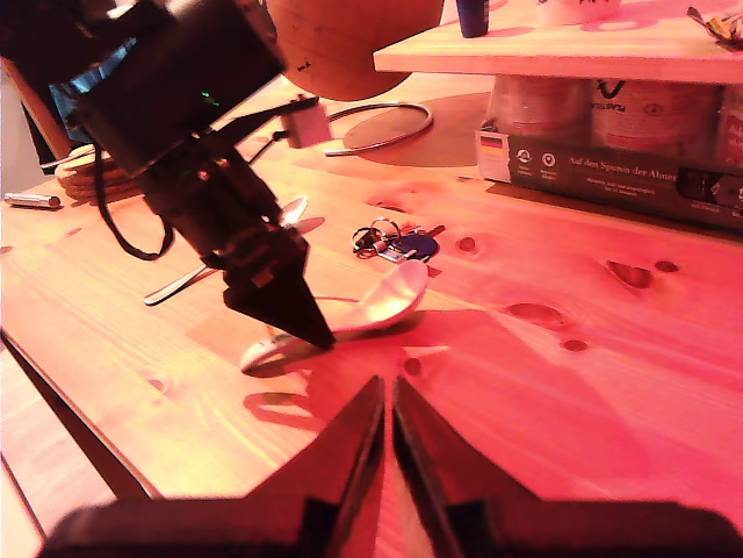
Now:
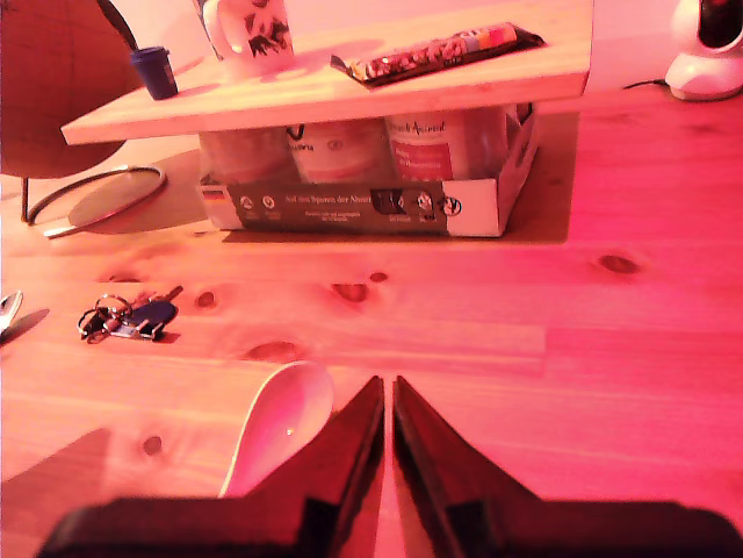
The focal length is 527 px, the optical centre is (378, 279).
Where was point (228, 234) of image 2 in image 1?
[492, 184]
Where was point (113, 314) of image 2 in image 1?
[382, 237]
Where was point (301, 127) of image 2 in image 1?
[619, 84]
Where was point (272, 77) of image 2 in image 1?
[595, 26]
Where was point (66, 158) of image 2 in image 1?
[360, 83]
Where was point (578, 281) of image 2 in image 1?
out of view
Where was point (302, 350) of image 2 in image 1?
[568, 321]
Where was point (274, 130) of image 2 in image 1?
[586, 83]
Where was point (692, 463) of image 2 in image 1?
out of view
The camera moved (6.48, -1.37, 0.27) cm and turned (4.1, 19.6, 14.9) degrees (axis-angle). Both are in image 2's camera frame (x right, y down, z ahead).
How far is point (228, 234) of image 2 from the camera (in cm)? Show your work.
In image 1: (492, 184)
Lens distortion: small
Without the rotation = (492, 184) rotated by (-4.1, -19.6, -14.9) degrees = (288, 221)
Disparity in x = 288 - 228 = 60 px
Pixels from centre = 288 - 378 = -90 px
Depth = (focal length * move right - pixels from centre * move ahead) / disparity = (527 * 6.48 - (-90) * 0.27) / 60 = (3414.96 - (-24.3)) / 60 = 3439.26 / 60 = 57.3 cm
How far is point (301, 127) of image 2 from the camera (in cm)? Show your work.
In image 1: (619, 84)
Lens distortion: small
Without the rotation = (619, 84) rotated by (-4.1, -19.6, -14.9) degrees = (376, 110)
Disparity in x = 376 - 301 = 75 px
Pixels from centre = 376 - 378 = -2 px
Depth = (focal length * move right - pixels from centre * move ahead) / disparity = (527 * 6.48 - (-2) * 0.27) / 75 = (3414.96 - (-0.54)) / 75 = 3415.5 / 75 = 45.5 cm
